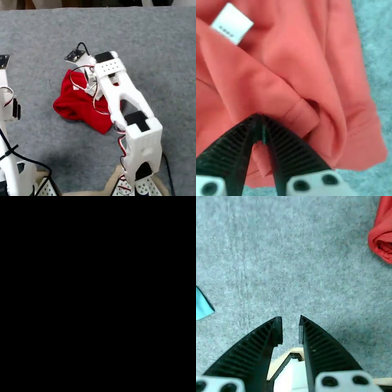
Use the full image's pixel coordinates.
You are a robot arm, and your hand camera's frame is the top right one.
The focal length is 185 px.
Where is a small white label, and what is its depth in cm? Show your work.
Position in the image: (231, 23)
Edges: (223, 35), (241, 12)
Span in the image = √((241 − 223)² + (35 − 12)²) = 29 px
Actual span ≈ 1.7 cm
Depth = focal length × actual span ÷ span in the image = 185 × 1.7 ÷ 29 = 10.8 cm
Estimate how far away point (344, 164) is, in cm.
15.3
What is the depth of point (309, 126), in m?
0.130
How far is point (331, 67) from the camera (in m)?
0.122
